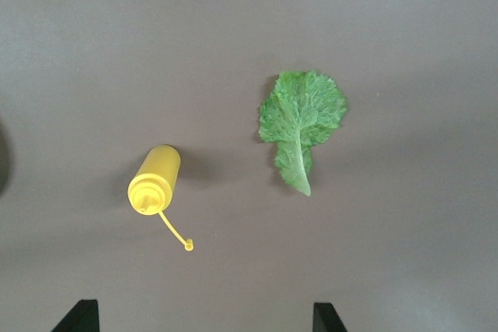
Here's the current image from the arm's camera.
Input: In the image from the wrist camera, what shift lines the gripper up on the yellow bottle (centimetres)?
Output: 7.2 cm left, 2.6 cm up
Input: Can you tell how far the lettuce leaf is from the camera (centimetres)?
Output: 49.5 cm
Input: alignment move for the lettuce leaf (centimetres)?
Output: 11.1 cm right, 11.5 cm up
